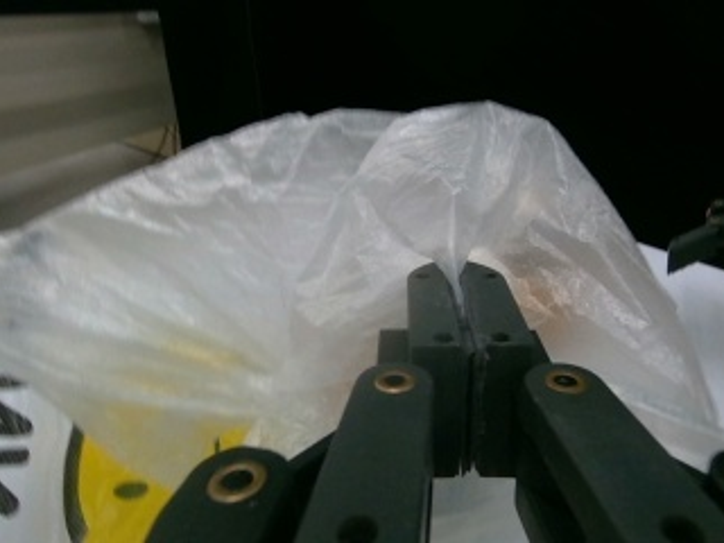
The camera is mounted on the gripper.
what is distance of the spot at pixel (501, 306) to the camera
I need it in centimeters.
9.0cm

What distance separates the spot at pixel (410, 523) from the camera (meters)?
0.048m

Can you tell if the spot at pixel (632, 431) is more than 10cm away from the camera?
No

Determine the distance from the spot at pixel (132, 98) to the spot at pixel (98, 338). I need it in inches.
67.6in

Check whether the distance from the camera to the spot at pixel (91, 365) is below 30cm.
Yes

